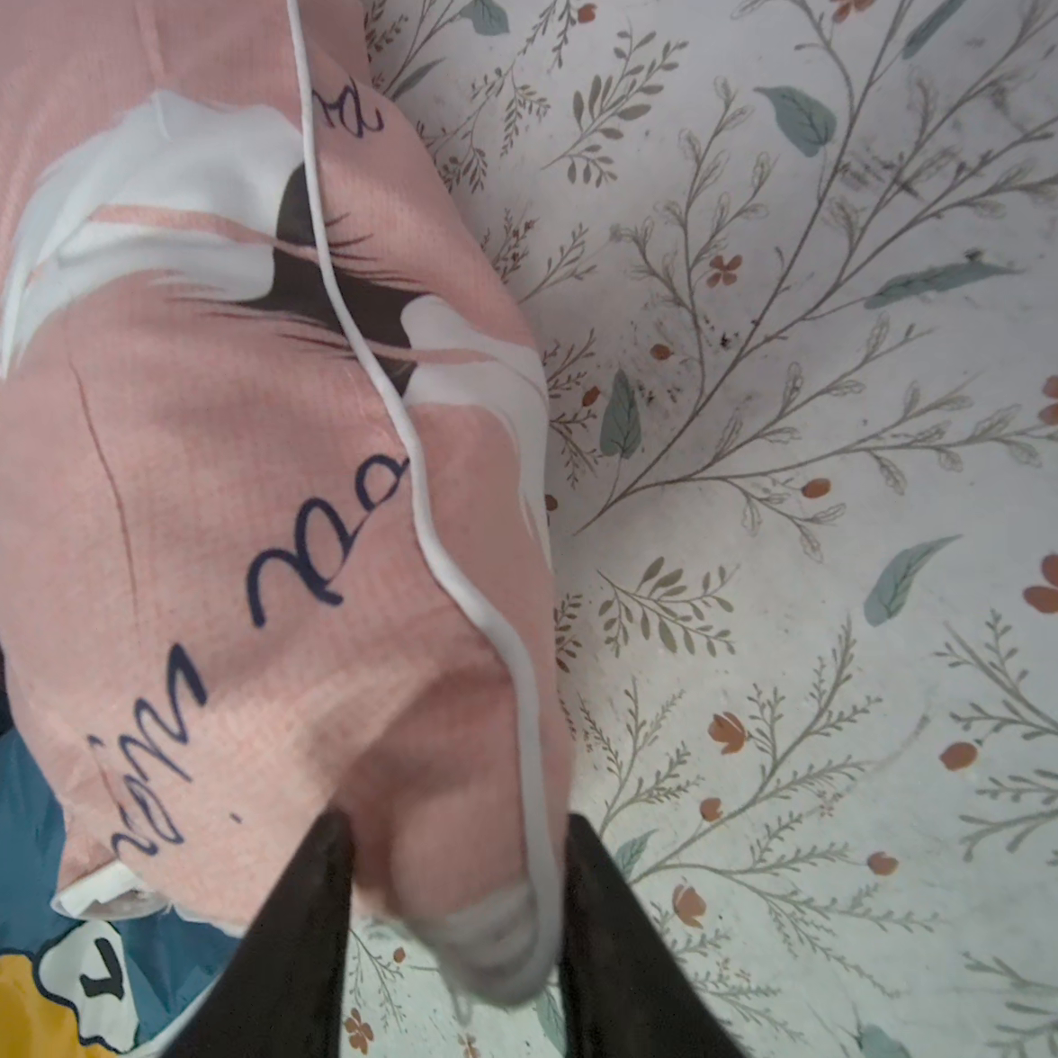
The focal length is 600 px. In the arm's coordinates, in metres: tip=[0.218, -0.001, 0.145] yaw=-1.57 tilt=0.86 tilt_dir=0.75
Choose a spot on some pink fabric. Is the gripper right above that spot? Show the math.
Pink fabric: at (183, 411)
Going straight down, the gripper lands at: (454, 853)
Error right in the image ≈ -0.048 m
Error up in the image ≈ 0.070 m
Image right, in the arm's axes = (cos(yaw), sin(yaw)) = (cos(-1.57), sin(-1.57)) = (0.001, -1.000)
Image up, in the arm's axes = (-sin(yaw), cos(yaw)) = (1.000, 0.001)
Move = error right · image right + error up · image up = -0.048 · (0.001, -1.000) + 0.070 · (1.000, 0.001) = (0.070, 0.048) m
Target = tip + move = (0.218, -0.001) + (0.070, 0.048) = (0.288, 0.047) m
Distance to move = √(0.070² + 0.048²) = 0.085 m
Lined up (within 0.02 m)? 0.085 ≥ 0.02, so no
